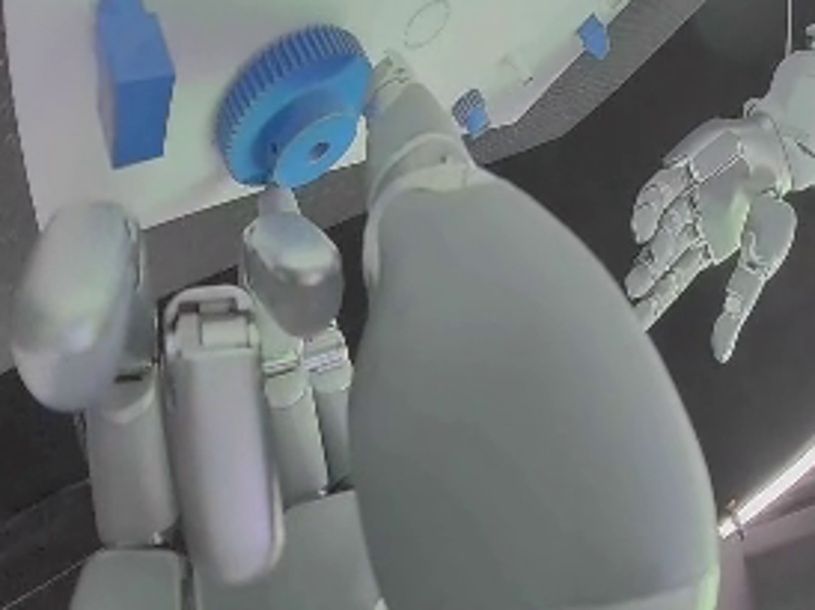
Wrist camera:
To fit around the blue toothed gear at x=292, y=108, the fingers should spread 55 mm.
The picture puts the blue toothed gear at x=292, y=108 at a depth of 125 mm.
